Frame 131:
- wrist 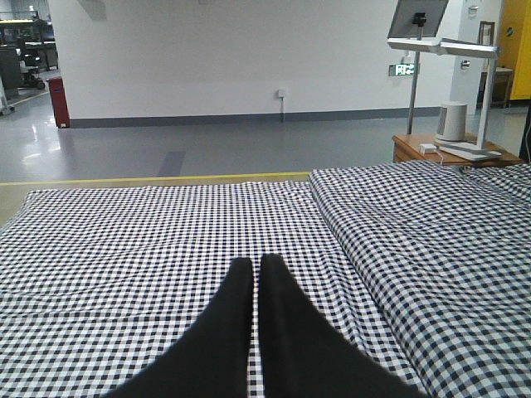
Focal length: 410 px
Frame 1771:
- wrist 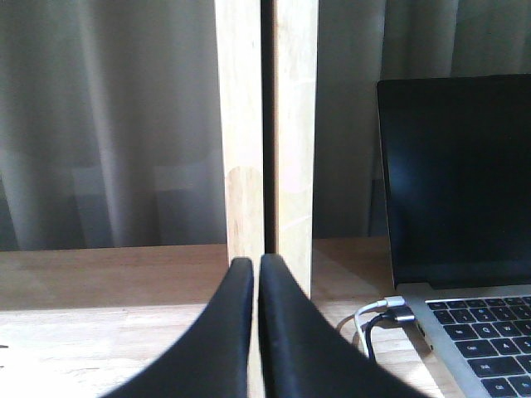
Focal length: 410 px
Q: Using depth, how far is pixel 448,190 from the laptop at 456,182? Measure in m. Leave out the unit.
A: 0.01
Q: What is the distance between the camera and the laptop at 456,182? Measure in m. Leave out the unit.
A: 0.43
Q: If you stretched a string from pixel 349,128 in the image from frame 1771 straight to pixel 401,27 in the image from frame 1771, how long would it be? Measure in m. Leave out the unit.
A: 0.14
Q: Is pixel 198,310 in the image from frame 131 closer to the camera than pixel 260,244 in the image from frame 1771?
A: No
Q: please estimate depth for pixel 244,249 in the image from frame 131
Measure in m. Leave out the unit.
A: 1.07
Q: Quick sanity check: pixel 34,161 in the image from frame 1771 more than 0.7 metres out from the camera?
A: No
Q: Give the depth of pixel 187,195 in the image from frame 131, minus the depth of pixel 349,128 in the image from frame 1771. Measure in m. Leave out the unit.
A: 0.86
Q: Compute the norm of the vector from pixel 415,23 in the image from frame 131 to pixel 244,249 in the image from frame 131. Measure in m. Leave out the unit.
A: 1.68
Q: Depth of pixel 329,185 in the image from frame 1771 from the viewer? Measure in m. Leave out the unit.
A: 0.57
